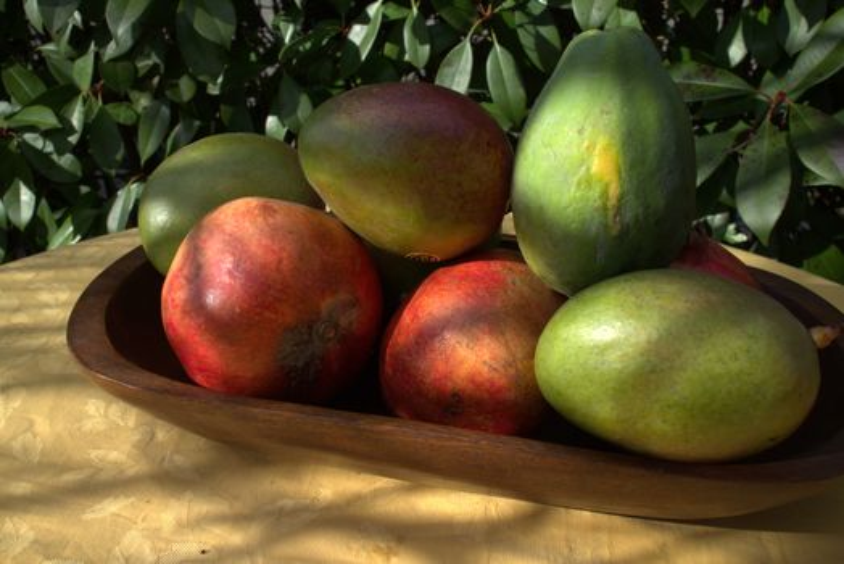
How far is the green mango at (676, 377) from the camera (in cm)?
47.1
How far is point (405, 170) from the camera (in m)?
0.589
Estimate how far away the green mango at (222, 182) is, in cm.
68.5
